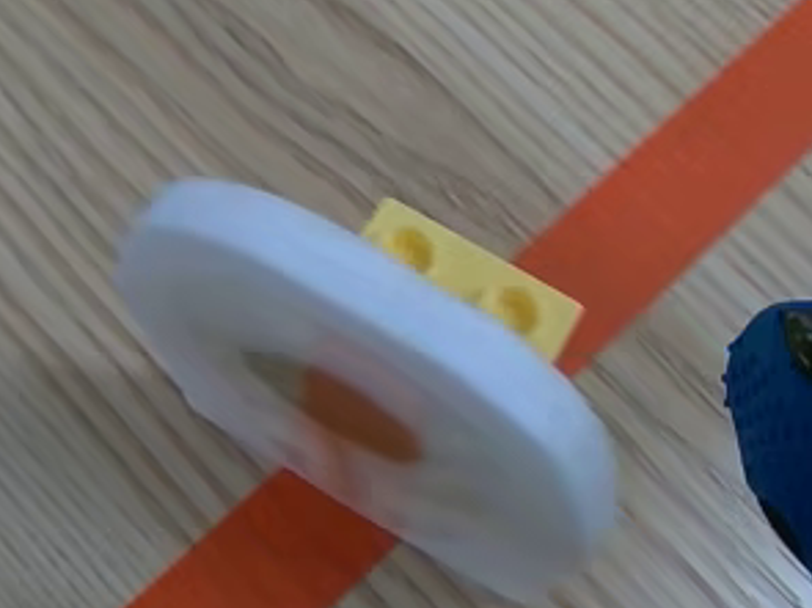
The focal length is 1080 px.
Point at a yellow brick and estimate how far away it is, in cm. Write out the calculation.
Pixel: (406, 224)
Opposite edges: (377, 208), (569, 336)
Size in the image = sqrt((569 - 377)^2 + (336 - 208)^2) = 231 px
True size ≈ 3.3 cm
Distance = focal length * true size / size in the image = 1080 * 3.3 / 231 = 15.4 cm
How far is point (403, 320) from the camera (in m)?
0.09
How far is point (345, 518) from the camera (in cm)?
15.5
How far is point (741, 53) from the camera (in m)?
0.18
